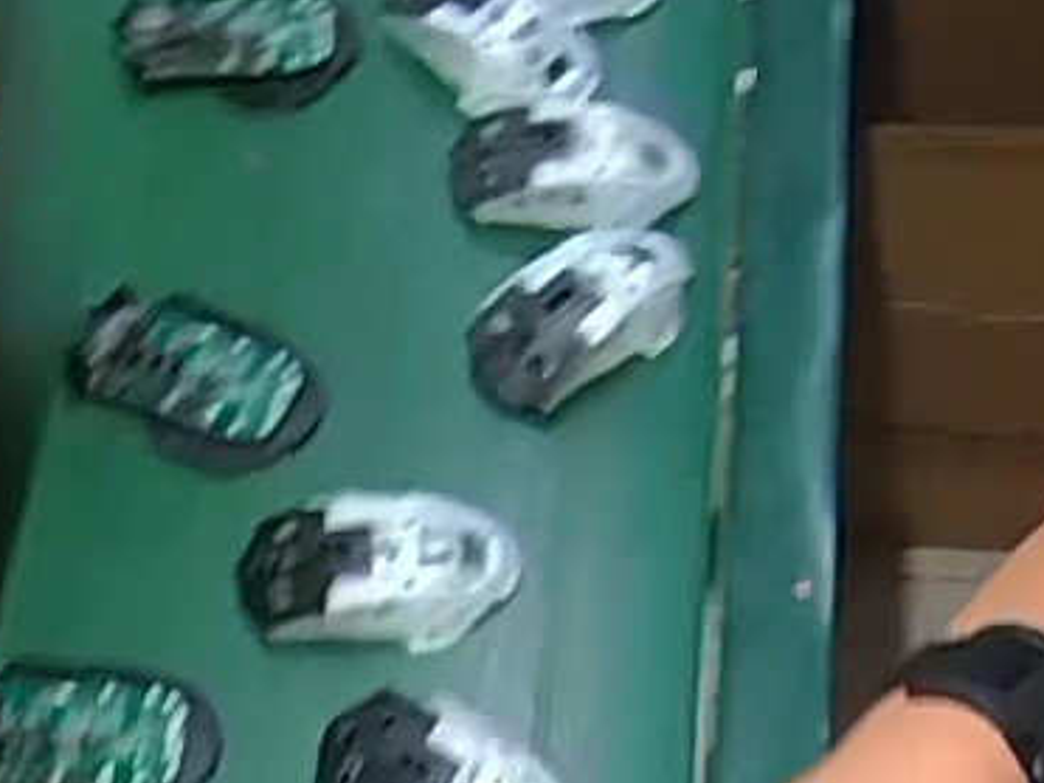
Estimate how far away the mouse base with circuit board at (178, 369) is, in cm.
73.1
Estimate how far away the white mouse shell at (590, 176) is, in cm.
77.0
